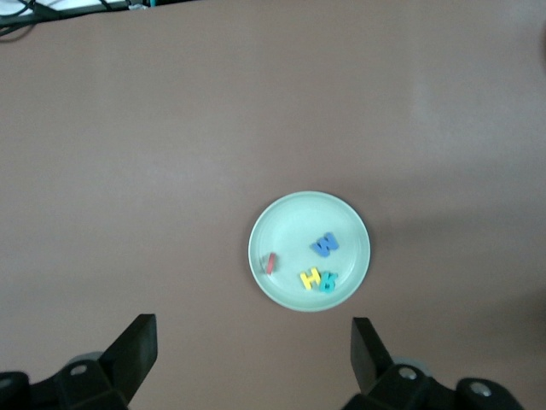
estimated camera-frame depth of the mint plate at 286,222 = 56 cm.
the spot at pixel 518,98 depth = 54 cm.
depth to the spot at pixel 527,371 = 58 cm.
